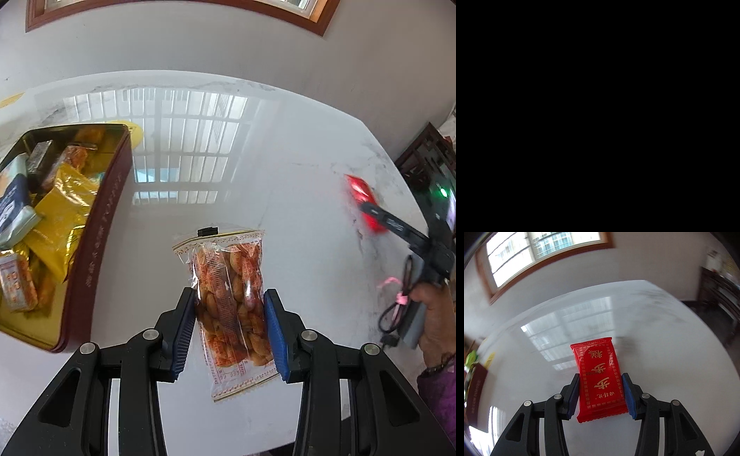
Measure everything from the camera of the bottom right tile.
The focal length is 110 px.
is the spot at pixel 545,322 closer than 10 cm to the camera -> No.
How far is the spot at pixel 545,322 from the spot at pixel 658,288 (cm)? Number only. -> 40.7
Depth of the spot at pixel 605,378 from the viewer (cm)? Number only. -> 11.4
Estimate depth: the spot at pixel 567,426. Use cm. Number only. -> 9.8
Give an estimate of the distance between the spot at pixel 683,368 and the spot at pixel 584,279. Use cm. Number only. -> 103.8
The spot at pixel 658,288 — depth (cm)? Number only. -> 30.8
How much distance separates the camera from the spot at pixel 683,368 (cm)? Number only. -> 11.7
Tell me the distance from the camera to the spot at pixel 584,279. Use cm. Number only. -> 84.0
